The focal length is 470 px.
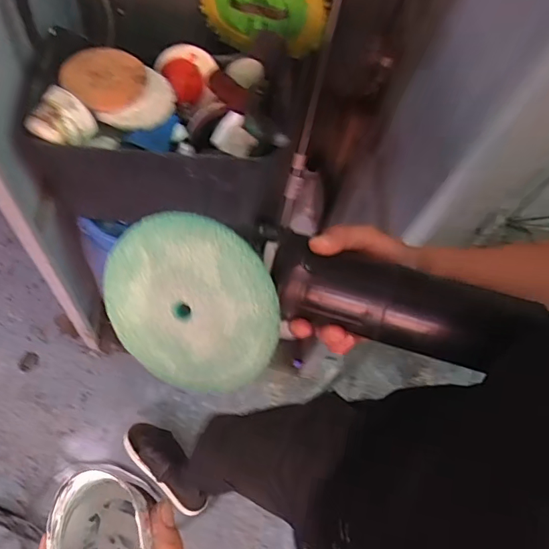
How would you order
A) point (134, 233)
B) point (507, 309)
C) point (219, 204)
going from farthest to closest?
1. point (219, 204)
2. point (507, 309)
3. point (134, 233)

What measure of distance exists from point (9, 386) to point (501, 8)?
132.2 centimetres

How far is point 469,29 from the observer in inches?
29.79

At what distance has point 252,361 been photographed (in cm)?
35.0

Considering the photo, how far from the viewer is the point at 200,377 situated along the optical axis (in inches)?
14.47

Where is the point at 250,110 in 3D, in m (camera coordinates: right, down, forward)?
(-0.048, -0.267, 0.810)

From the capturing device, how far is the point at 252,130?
0.81 m

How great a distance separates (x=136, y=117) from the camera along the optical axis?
2.559ft

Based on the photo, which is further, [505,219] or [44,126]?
[505,219]

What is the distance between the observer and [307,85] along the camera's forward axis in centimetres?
106.7

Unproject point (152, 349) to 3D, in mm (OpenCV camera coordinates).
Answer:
(-100, 61, 368)

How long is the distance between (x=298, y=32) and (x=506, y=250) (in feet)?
2.29

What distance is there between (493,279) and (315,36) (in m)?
0.71

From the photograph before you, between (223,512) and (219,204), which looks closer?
(219,204)

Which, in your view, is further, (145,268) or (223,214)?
(223,214)

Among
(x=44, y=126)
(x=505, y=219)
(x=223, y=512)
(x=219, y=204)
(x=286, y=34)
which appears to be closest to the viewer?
(x=44, y=126)

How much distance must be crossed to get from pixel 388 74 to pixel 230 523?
3.636ft

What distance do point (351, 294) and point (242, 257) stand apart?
0.12m

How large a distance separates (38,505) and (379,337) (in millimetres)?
1102

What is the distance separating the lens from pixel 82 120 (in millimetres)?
729

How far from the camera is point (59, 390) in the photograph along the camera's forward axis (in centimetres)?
123.2

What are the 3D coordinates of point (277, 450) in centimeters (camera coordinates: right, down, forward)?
(-0.1, 24.4, 64.7)

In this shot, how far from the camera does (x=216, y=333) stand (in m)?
0.35
